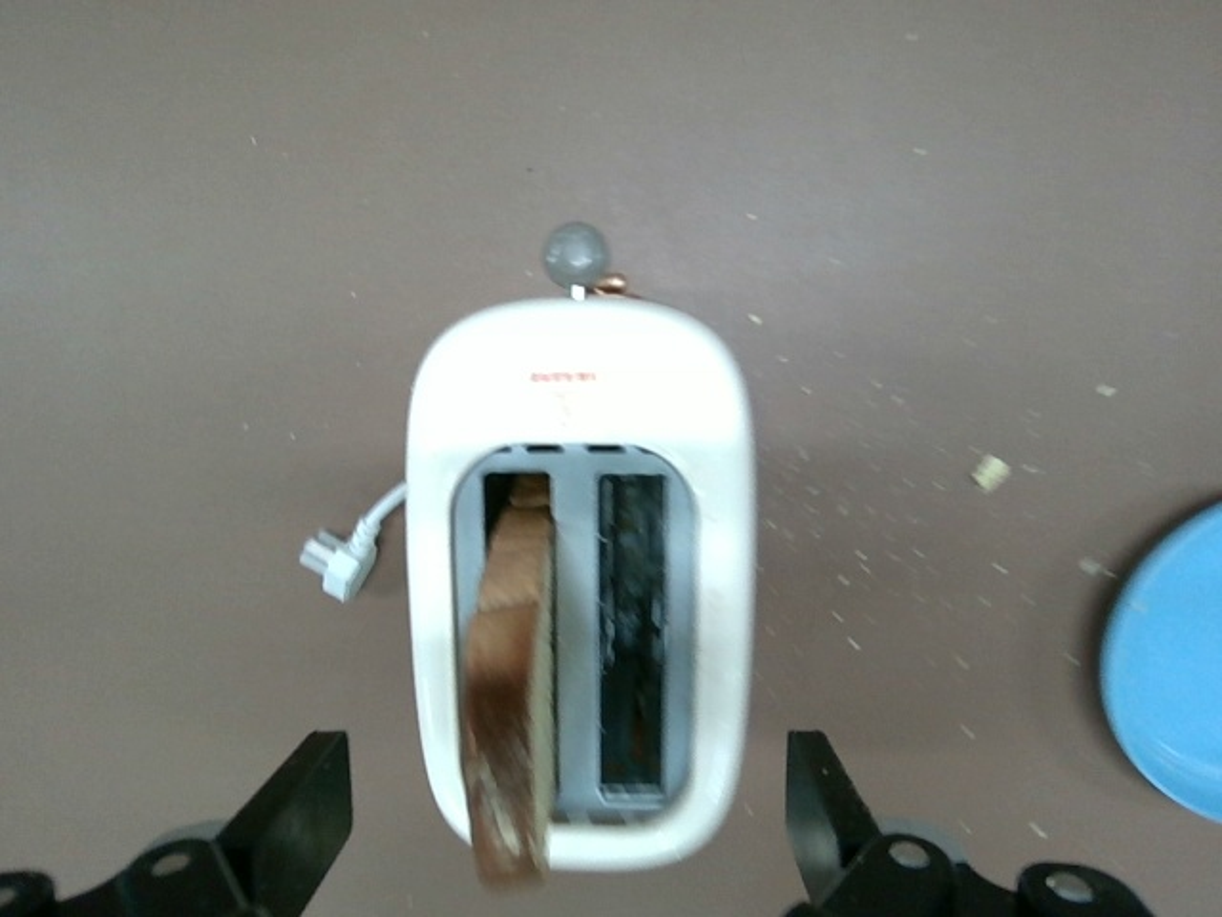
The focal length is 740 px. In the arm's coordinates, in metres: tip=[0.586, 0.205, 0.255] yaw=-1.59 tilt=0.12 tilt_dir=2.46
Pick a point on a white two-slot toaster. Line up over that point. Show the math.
White two-slot toaster: pixel (579, 572)
Where the gripper would land: (613, 573)
Gap right in the image ≈ -0.013 m
Gap up in the image ≈ 0.003 m
Image right, in the arm's axes = (cos(yaw), sin(yaw)) = (cos(-1.59), sin(-1.59)) = (-0.019, -1.000)
Image up, in the arm's axes = (-sin(yaw), cos(yaw)) = (1.000, -0.019)
Move = gap right × image right + gap up × image up = -0.013 × (-0.019, -1.000) + 0.003 × (1.000, -0.019) = (0.003, 0.013) m
Target = tip + move = (0.586, 0.205) + (0.003, 0.013) = (0.589, 0.218) m
Length of the move = √(0.003² + 0.013²) = 0.013 m
Lined up already (within 0.02 m)? 0.013 < 0.02, so yes
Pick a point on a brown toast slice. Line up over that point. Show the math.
Brown toast slice: pixel (510, 707)
Where the gripper would land: (613, 573)
Gap right in the image ≈ -0.022 m
Gap up in the image ≈ -0.010 m
Image right, in the arm's axes = (cos(yaw), sin(yaw)) = (cos(-1.59), sin(-1.59)) = (-0.019, -1.000)
Image up, in the arm's axes = (-sin(yaw), cos(yaw)) = (1.000, -0.019)
Move = gap right × image right + gap up × image up = -0.022 × (-0.019, -1.000) + (-0.010) × (1.000, -0.019) = (-0.010, 0.022) m
Target = tip + move = (0.586, 0.205) + (-0.010, 0.022) = (0.576, 0.227) m
Length of the move = √((-0.010)² + 0.022²) = 0.024 m
Lined up already (within 0.02 m)? 0.024 ≥ 0.02, so no
